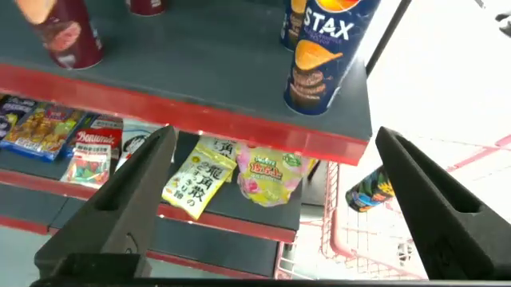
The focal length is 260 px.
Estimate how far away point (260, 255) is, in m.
1.016
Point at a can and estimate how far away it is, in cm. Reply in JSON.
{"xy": [336, 18], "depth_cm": 23.9}
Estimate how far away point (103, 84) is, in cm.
34.3
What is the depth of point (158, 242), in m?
1.011
